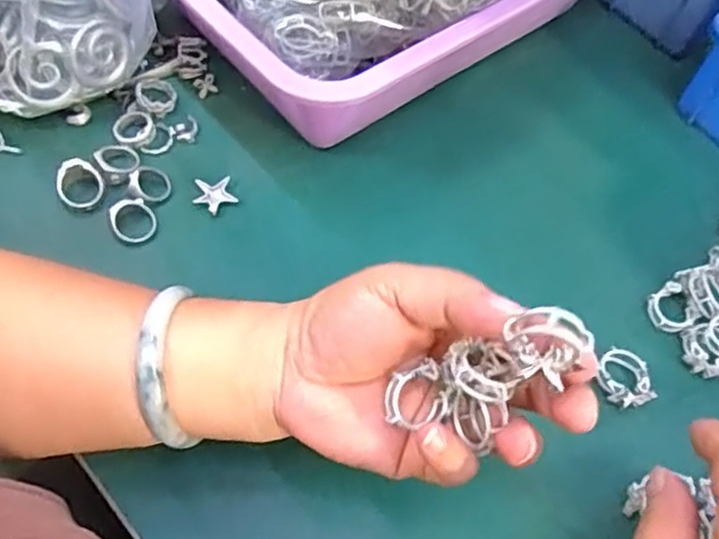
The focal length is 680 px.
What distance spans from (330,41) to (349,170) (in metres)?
0.076

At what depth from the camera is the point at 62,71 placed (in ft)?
1.266

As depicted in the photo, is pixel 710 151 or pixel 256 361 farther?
pixel 710 151

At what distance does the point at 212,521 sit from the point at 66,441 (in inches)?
2.95

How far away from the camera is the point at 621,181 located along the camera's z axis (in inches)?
16.81

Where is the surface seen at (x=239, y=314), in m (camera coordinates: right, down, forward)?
(-0.050, 0.019, 0.283)

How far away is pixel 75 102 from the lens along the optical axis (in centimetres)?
39.7

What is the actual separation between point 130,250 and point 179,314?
107 mm

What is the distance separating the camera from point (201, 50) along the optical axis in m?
0.435

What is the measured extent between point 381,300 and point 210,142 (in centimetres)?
20.6

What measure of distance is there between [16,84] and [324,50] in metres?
0.173

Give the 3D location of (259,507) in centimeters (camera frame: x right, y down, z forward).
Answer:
(-4.6, 11.0, 31.4)

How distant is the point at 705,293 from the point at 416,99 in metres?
0.209

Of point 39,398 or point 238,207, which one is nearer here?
point 39,398

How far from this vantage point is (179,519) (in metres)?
0.310

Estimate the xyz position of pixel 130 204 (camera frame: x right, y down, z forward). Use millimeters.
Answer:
(-127, -36, 376)

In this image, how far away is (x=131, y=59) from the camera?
0.406 m

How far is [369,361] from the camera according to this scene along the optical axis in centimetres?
25.8

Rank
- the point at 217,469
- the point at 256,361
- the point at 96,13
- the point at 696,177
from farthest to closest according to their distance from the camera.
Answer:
the point at 696,177
the point at 96,13
the point at 217,469
the point at 256,361

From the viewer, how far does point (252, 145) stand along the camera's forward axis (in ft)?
1.337

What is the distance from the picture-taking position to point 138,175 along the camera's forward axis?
384 millimetres

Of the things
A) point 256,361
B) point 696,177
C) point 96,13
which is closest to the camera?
point 256,361

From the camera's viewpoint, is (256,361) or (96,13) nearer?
(256,361)
